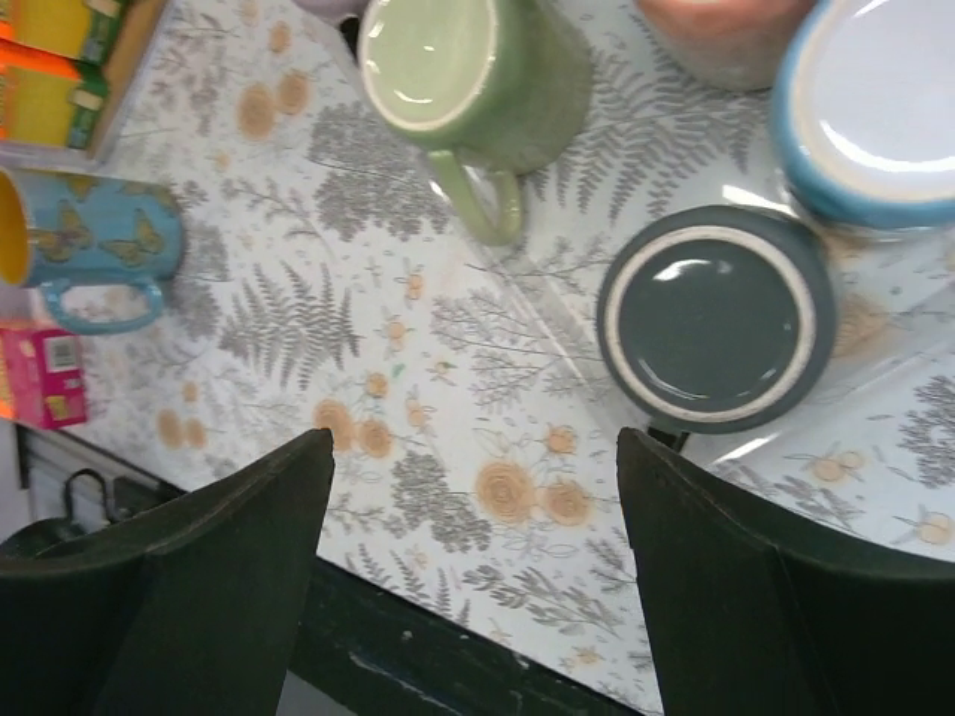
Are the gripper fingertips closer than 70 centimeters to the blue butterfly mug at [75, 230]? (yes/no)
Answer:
Yes.
